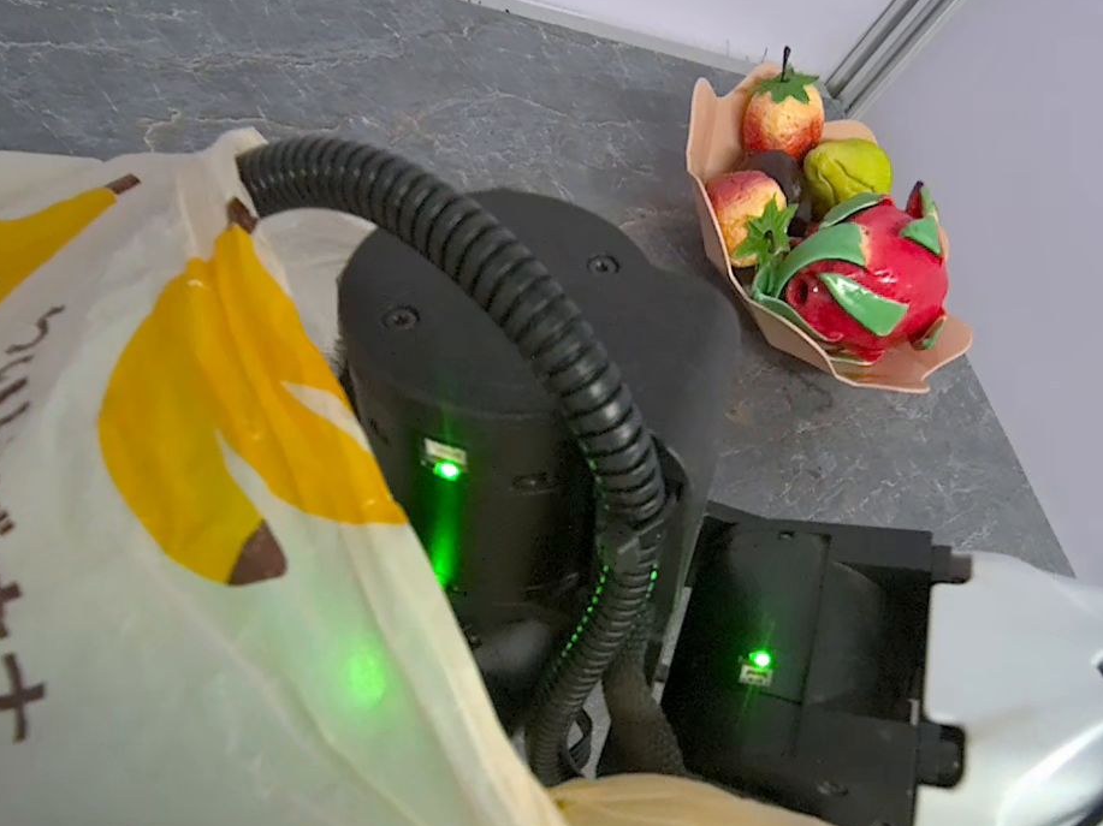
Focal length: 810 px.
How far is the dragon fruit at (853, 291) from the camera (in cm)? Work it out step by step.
Physical size ≈ 9.7 cm
Edges: (833, 209), (871, 360)
Size in pixels = sqrt((871 - 833)^2 + (360 - 209)^2) = 156 px
Depth = focal length * physical size / size in pixels = 810 * 9.7 / 156 = 50.4 cm
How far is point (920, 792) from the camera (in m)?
0.16
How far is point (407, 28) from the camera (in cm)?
50.5
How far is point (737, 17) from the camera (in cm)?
69.6
